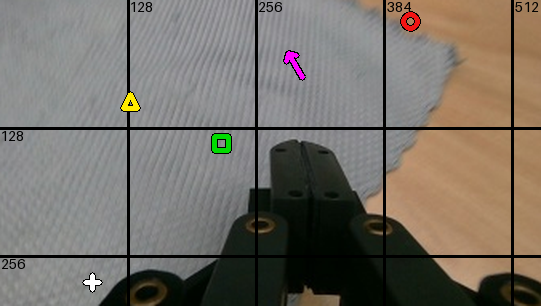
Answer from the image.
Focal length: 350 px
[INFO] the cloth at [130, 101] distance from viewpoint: 5.8 inches
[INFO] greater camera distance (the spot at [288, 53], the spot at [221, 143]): The spot at [288, 53]
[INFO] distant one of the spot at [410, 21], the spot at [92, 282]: The spot at [410, 21]
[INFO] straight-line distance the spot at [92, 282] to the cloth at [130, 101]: 2.9 inches
